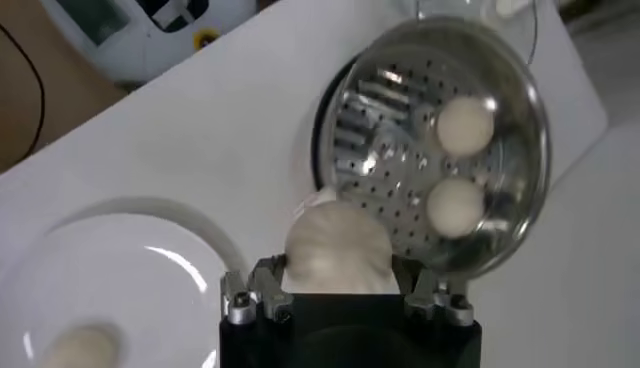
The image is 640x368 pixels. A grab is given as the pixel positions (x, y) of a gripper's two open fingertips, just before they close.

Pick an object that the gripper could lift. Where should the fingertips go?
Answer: [[454, 94], [465, 160]]

